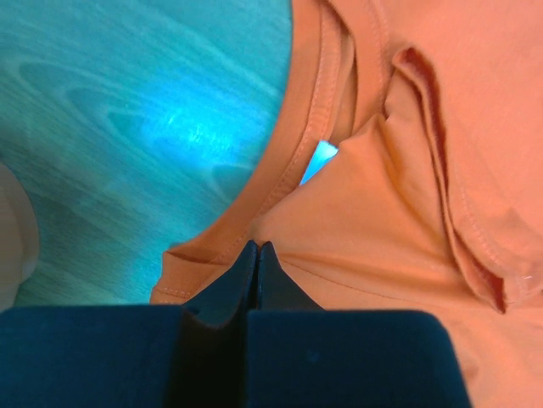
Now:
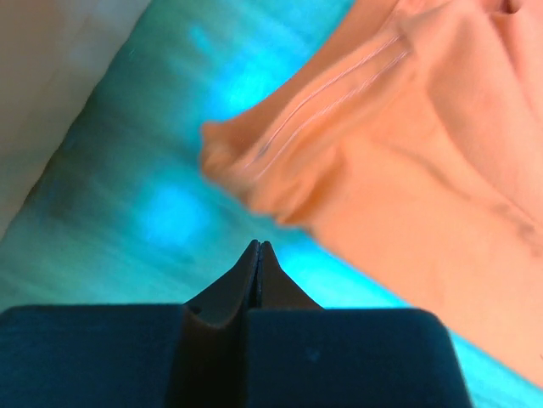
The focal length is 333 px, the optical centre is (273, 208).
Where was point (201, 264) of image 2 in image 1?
out of view
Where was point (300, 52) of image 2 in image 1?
hidden
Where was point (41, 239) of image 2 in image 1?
out of view
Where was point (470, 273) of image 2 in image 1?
out of view
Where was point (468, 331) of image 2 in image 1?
out of view
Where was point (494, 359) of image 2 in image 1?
out of view
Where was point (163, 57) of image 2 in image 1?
hidden
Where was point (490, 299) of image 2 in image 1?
out of view
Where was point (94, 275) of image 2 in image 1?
out of view
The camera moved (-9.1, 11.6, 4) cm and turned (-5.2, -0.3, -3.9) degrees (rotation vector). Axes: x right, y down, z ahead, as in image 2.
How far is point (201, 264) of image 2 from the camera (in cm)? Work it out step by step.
Same point in image 1: out of view, so can't triangulate
Depth ≈ 17.6 cm
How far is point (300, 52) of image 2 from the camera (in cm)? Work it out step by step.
Same point in image 1: hidden, so can't triangulate
Depth ≈ 15.9 cm
